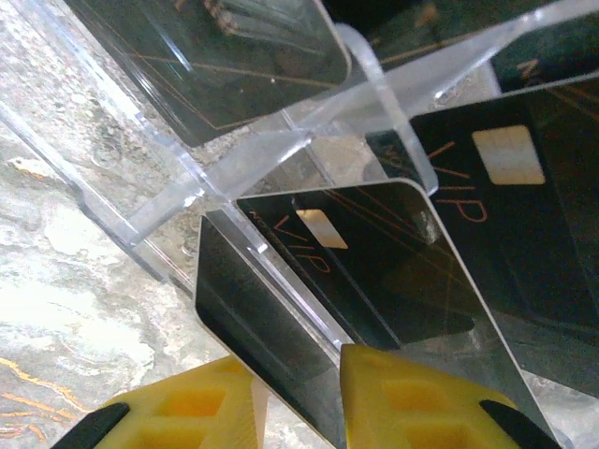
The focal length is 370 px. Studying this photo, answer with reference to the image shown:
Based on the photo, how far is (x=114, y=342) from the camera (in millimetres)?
119

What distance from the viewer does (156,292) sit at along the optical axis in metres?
0.119

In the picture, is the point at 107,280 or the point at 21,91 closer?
the point at 21,91

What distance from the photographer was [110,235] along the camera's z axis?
0.109m

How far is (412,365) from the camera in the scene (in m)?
0.077

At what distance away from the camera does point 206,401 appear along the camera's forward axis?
2.84 inches

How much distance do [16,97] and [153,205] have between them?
42mm

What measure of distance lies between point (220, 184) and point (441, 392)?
0.082 meters

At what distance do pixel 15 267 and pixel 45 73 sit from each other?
54 millimetres

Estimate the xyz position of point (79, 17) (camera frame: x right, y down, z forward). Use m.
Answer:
(-0.055, -0.051, 0.090)

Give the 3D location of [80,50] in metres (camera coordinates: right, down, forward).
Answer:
(-0.057, -0.045, 0.093)

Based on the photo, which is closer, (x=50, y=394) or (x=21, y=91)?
(x=21, y=91)

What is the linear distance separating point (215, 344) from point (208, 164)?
0.213ft

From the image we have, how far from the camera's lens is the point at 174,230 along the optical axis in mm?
115

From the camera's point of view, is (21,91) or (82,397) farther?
(82,397)

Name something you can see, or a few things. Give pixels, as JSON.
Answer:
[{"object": "clear acrylic rack", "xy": [234, 168]}]

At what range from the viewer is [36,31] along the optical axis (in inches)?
3.52

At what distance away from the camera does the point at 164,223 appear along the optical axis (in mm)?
113
